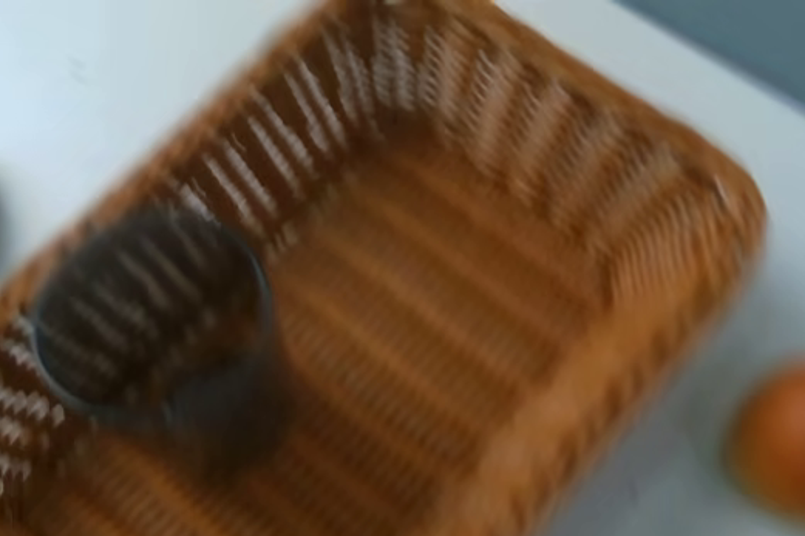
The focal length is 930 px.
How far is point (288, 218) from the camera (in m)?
0.395
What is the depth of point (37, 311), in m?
0.324
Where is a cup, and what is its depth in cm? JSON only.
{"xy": [153, 317], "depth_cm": 36.8}
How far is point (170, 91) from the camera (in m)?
0.430
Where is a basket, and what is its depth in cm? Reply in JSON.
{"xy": [578, 388], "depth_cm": 31.5}
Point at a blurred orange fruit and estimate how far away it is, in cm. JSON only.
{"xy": [793, 437], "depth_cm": 32.3}
